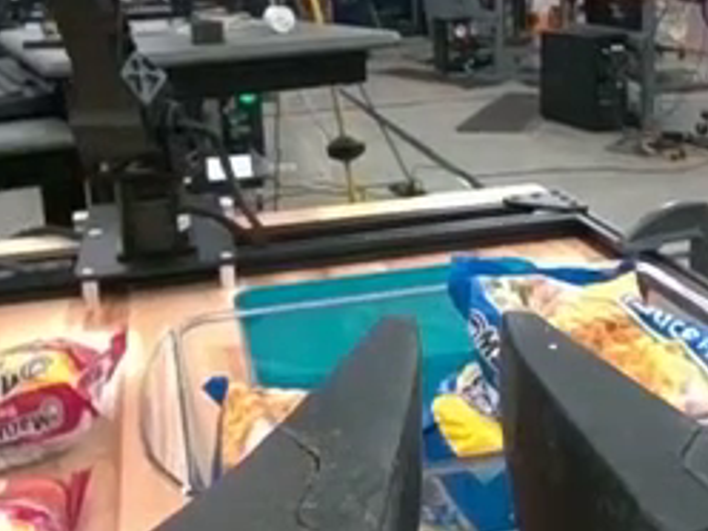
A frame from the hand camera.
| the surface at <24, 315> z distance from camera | 73 centimetres |
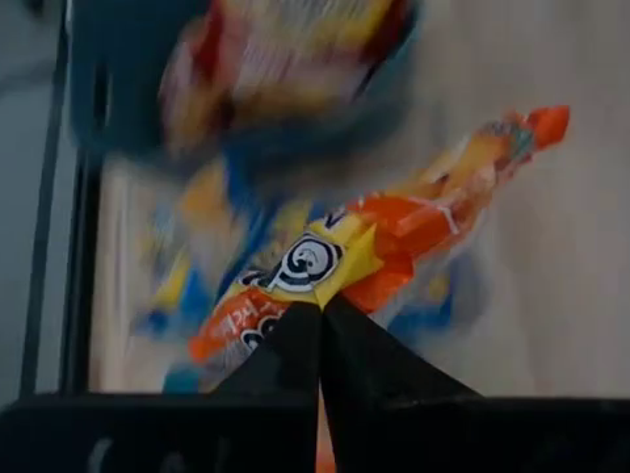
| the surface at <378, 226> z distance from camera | 12 centimetres |
